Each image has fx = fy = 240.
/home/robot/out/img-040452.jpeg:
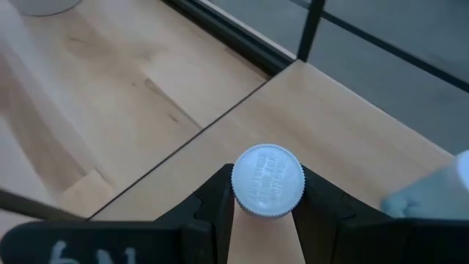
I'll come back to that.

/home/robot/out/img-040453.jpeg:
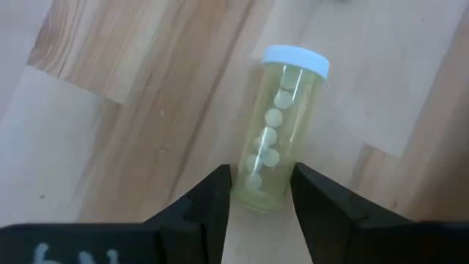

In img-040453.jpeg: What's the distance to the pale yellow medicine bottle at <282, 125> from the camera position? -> Looks like 9.7 cm.
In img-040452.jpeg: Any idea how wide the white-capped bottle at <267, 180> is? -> Roughly 2.6 cm.
